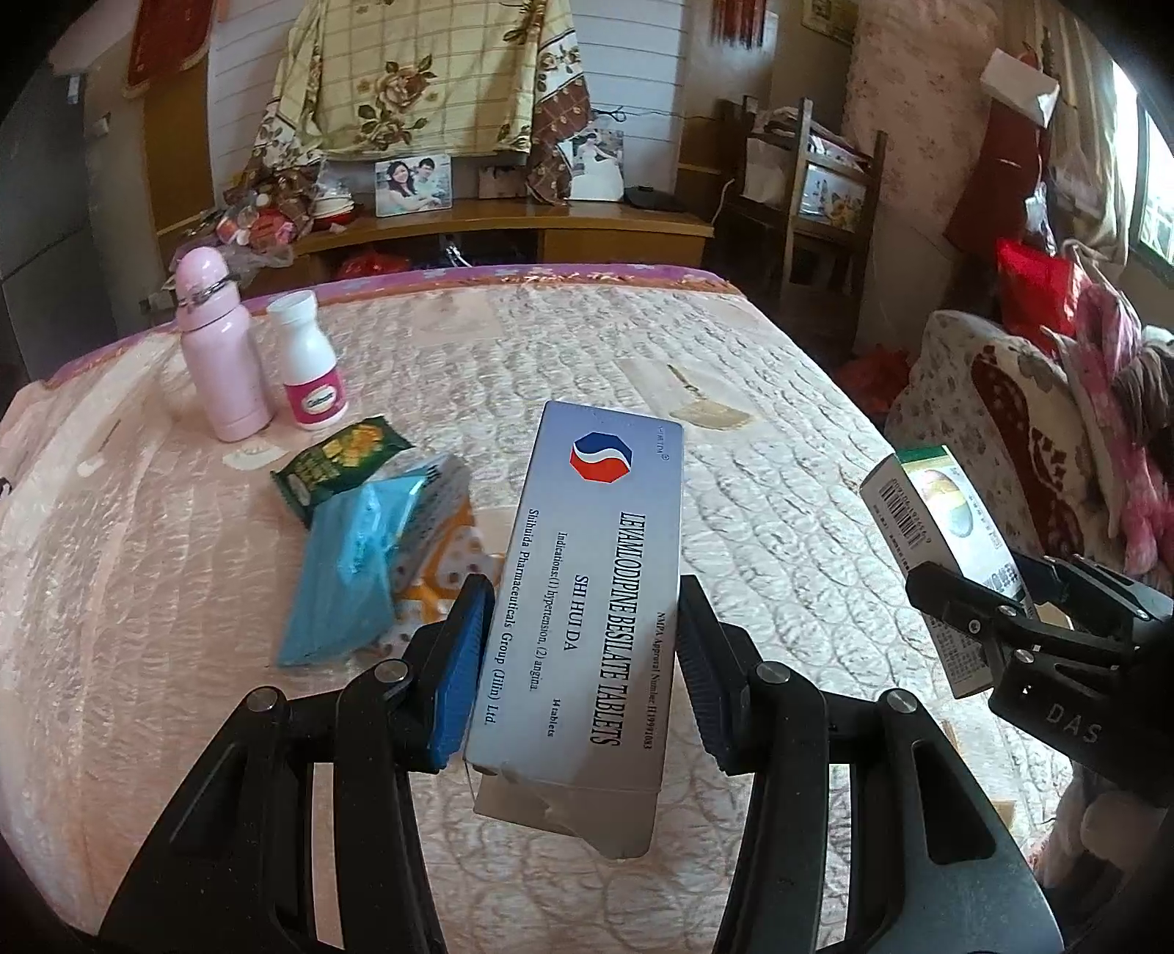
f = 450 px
camera fixed. does the pink bottle at pixel column 219, row 343 move left or right to get centred horizontally? Answer: right
Is a finger opening of 2 centimeters too small for the silver tablet carton at pixel column 593, row 588? Answer: yes
Determine whether the blue packet must move left or right to become horizontally centred in the image. Answer: right
When the white pill bottle at pixel column 307, row 361 is moved to the silver tablet carton at pixel column 593, row 588, is the motion up or down in the image? Answer: down
